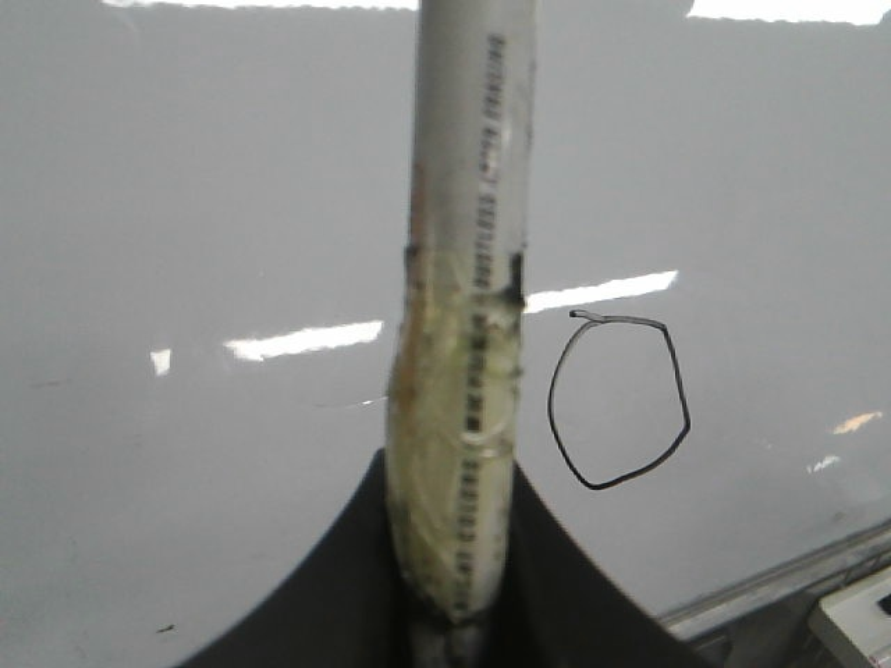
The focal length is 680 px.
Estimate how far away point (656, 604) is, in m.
0.396
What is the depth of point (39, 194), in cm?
27.5
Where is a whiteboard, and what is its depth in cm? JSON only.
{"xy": [209, 209], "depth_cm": 30.2}
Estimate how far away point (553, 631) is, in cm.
6.7
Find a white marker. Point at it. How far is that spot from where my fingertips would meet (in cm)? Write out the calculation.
Where the fingertips would meet: pixel (443, 501), depth ≈ 11.6 cm
White marker: pixel (467, 280), depth ≈ 6.9 cm
Forward = object depth − fingertip depth = 6.9 − 11.6 = -4.7 cm
Right of the fingertips ≈ 0.3 cm
Down from the fingertips ≈ -3.6 cm
Straight-line distance = √(forward² + right² + down²) = √((-4.7)² + 0.3² + (-3.6)²) = 5.9 cm
